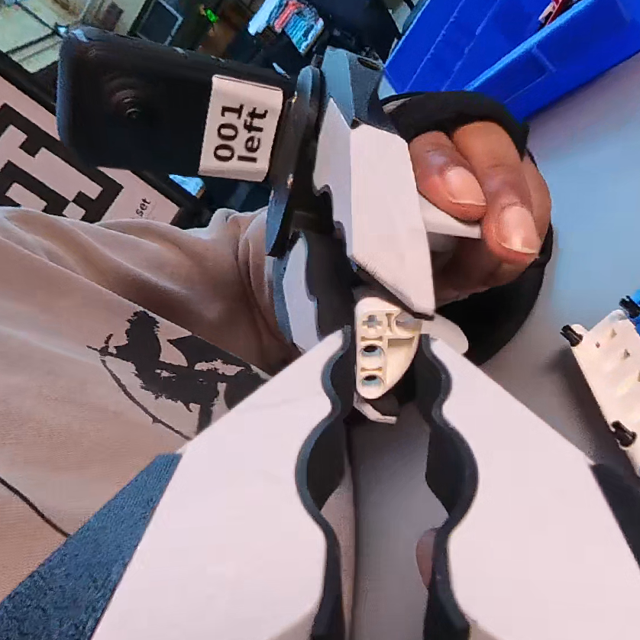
Please tell me the depth of the point at (27, 483) as seen from the camera. Tell me briefly. 26.9 centimeters or so.
How far is the point at (631, 305) from me, looking through this camera? Tell me briefly. Depth: 23.2 centimeters.
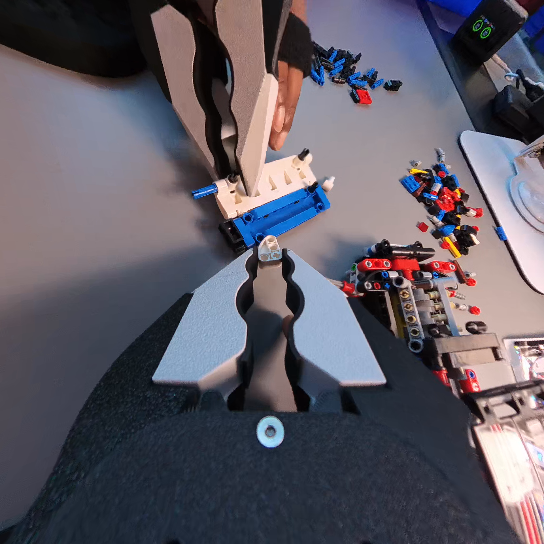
Please tell me the depth of the blue pin @ (203, 190) as seen from the camera. Tell me briefly. 14.3 centimeters or so.
How far is the desk @ (88, 206) from me, looking through this camera? Tell me briefly. Depth: 14.3 centimeters.
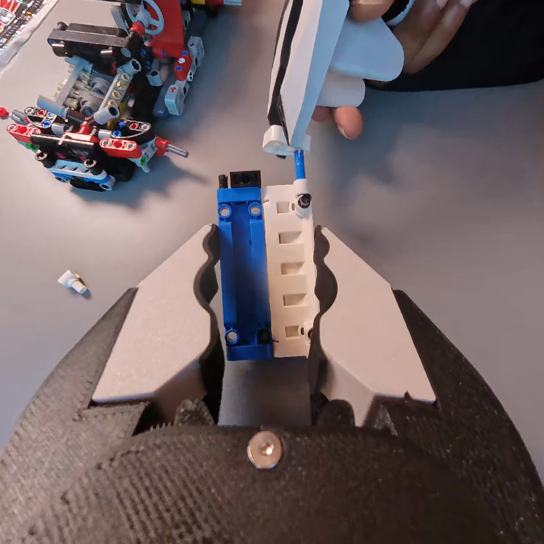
Please tell me the depth of the point at (95, 150) as seen from the camera. Tell me briefly. 16.3 centimeters or so.
How far is the point at (230, 138) from me, looking through this camera? Tell me briefly. Depth: 20.5 centimeters.
